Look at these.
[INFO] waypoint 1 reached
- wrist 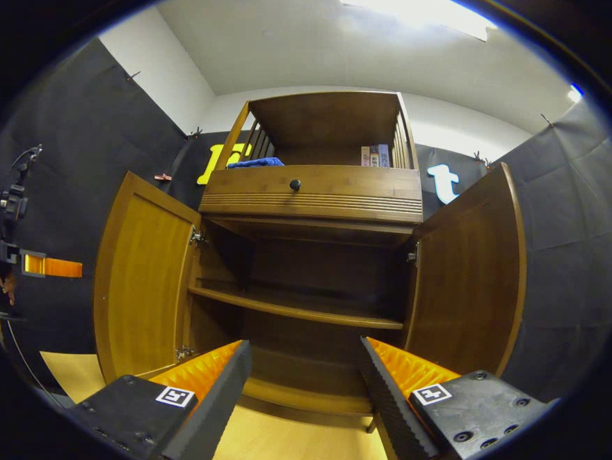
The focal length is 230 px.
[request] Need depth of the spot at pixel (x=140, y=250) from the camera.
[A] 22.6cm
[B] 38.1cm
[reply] B
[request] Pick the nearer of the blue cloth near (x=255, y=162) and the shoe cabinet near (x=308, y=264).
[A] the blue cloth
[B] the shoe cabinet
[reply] A
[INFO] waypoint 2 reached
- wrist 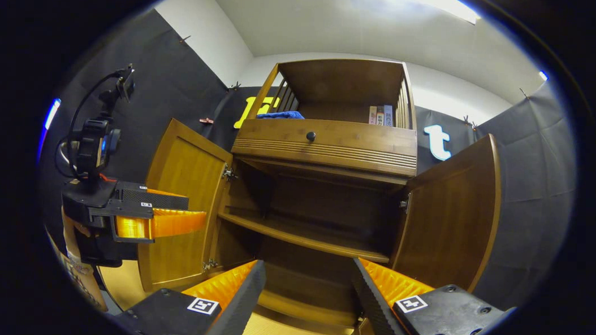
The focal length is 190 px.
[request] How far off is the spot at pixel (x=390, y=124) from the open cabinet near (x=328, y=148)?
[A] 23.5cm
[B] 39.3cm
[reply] B
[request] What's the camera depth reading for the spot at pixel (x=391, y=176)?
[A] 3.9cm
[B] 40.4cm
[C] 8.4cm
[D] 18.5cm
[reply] B
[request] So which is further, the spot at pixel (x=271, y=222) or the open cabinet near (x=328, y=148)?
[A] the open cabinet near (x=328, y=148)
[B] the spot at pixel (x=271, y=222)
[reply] B
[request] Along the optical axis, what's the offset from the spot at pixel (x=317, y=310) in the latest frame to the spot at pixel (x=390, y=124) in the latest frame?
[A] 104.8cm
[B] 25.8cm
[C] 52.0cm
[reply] B
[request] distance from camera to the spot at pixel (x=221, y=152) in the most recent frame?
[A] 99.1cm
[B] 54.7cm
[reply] B
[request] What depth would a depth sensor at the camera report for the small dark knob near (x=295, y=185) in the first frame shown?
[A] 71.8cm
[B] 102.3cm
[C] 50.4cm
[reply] C
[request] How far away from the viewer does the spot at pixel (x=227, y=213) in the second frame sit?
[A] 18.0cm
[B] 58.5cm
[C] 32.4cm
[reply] B
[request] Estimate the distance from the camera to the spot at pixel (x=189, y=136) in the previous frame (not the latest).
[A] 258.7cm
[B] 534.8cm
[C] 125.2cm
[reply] C
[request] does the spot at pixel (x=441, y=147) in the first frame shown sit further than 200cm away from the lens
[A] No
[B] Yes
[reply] A
